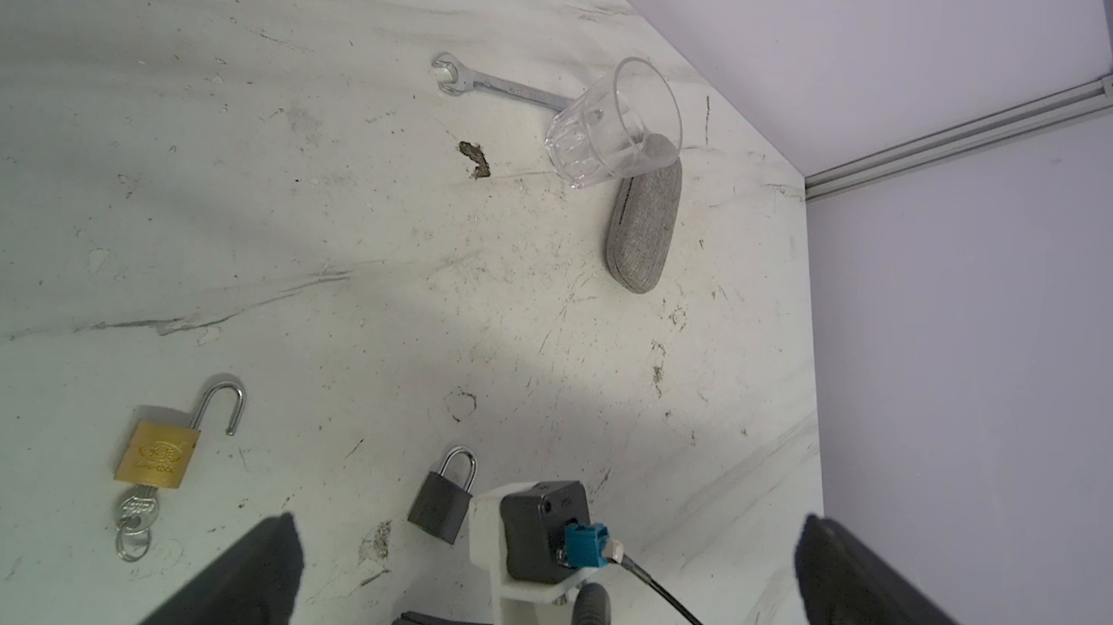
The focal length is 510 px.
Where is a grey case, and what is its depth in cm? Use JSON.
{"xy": [645, 209], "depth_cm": 45.8}
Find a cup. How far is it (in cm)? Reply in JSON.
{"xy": [615, 134], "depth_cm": 37.6}
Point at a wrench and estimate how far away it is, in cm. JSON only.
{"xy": [459, 78], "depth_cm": 38.6}
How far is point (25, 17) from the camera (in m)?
0.23
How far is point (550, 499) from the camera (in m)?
0.21
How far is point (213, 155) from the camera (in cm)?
27.2
